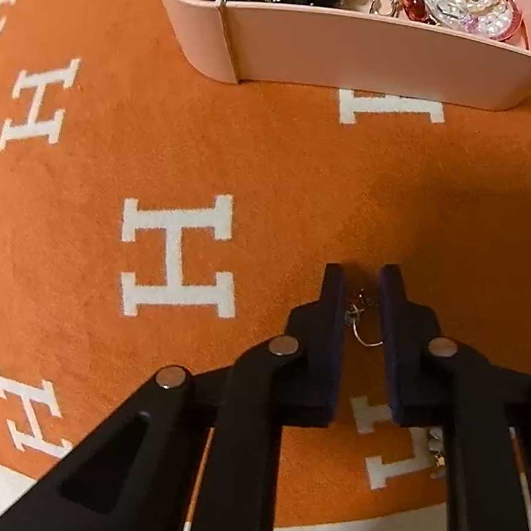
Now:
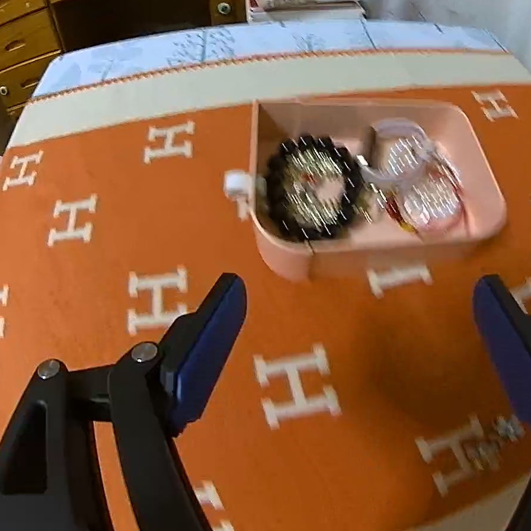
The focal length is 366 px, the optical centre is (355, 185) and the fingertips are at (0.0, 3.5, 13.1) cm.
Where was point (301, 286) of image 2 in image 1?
[225, 91]
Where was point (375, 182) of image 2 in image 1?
out of view
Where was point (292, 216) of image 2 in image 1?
out of view
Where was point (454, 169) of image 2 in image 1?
out of view
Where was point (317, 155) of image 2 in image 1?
out of view
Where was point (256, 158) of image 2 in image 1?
out of view
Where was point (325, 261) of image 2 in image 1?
[250, 31]
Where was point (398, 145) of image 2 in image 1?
out of view
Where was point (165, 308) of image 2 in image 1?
[41, 115]
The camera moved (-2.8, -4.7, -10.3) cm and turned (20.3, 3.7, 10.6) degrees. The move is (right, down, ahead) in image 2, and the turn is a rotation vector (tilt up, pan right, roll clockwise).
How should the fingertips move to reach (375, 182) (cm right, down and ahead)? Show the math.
In image 1: out of view, so can't triangulate
Depth by eye ≈ 28.8 cm
Right of the camera = (x - centre x) · depth / focal length = (375 - 355) · 28.8 / 366 = 1.6 cm
Down from the camera = (y - centre y) · depth / focal length = (182 - 185) · 28.8 / 366 = -0.2 cm
Offset = (right, down, depth) - fingertips = (1.6, -0.2, 28.8) - (0.0, 3.5, 13.1) = (1.6, -3.7, 15.7) cm
Between the fingers? no
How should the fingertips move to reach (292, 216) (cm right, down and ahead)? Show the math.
In image 1: out of view, so can't triangulate
Depth by eye ≈ 26.5 cm
Right of the camera = (x - centre x) · depth / focal length = (292 - 355) · 26.5 / 366 = -4.6 cm
Down from the camera = (y - centre y) · depth / focal length = (216 - 185) · 26.5 / 366 = 2.2 cm
Offset = (right, down, depth) - fingertips = (-4.6, 2.2, 26.5) - (0.0, 3.5, 13.1) = (-4.6, -1.3, 13.4) cm
Between the fingers? no
